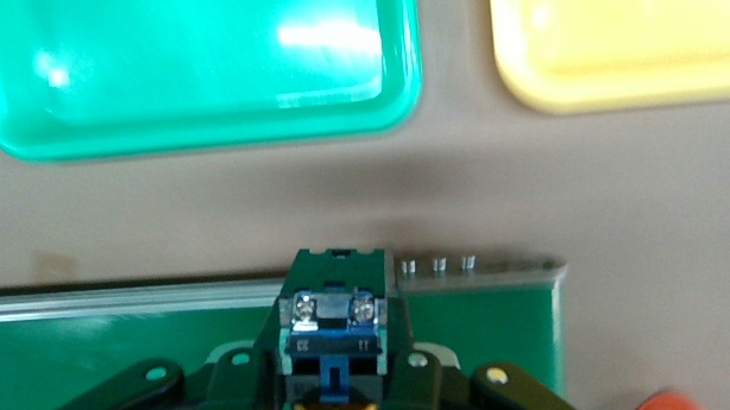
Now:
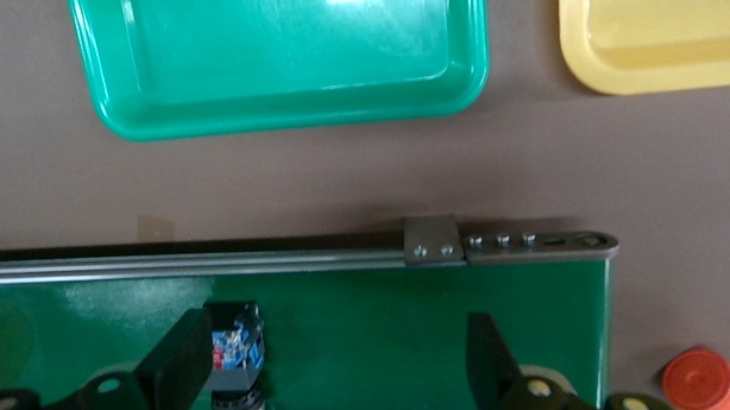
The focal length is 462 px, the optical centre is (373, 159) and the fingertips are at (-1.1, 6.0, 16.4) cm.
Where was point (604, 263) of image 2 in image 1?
[551, 291]
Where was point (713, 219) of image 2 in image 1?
[669, 245]
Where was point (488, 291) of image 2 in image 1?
[424, 323]
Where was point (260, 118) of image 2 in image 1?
[174, 135]
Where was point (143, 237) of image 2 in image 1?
[38, 276]
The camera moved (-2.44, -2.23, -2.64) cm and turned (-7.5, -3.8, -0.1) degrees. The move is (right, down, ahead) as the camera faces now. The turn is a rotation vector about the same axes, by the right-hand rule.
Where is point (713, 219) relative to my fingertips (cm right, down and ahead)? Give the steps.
Match in image 1: (669, 245)
Lens distortion: small
With the camera's turn undone = (669, 245) rotated by (7.5, 3.8, 0.1) degrees = (709, 187)
Parallax in y = 187 − 219 = -32 px
Pixels from centre = 187 − 159 = 28 px
Depth = (focal length × move down − pixels from centre × move ahead) ÷ parallax = (462 × (-2.23) − 28 × (-2.64)) ÷ (-32) = (-1030.26 − (-73.92)) ÷ (-32) = -956.34 ÷ (-32) = 29.9 cm
Right of the camera ≈ 22.3 cm
Down from the camera ≈ 4.0 cm
Offset = (right, down, depth) − fingertips = (22.3, 4.0, 29.9) − (-1.1, 6.0, 16.4) = (23.4, -2.0, 13.5) cm
If I closed now, would that point be between the fingertips? no
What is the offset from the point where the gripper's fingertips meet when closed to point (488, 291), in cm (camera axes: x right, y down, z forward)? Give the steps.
Match in image 1: (424, 323)
Lens distortion: small
With the camera's turn undone = (424, 323) rotated by (7.5, 3.8, 0.1) degrees = (453, 259)
Parallax in x = 453 − 488 = -35 px
Pixels from centre = 453 − 373 = 80 px
Depth = (focal length × move right − pixels from centre × move ahead) ÷ parallax = (462 × (-2.44) − 80 × (-2.64)) ÷ (-35) = (-1127.28 − (-211.2)) ÷ (-35) = -916.08 ÷ (-35) = 26.2 cm
Right of the camera = (x − centre x) × depth ÷ focal length = (488 − 373) × 26.2 ÷ 462 = 6.5 cm
Down from the camera = (y − centre y) × depth ÷ focal length = (291 − 159) × 26.2 ÷ 462 = 7.5 cm
Offset = (right, down, depth) − fingertips = (6.5, 7.5, 26.2) − (-1.1, 6.0, 16.4) = (7.6, 1.5, 9.8) cm
If I closed now, would that point be between the fingertips? no
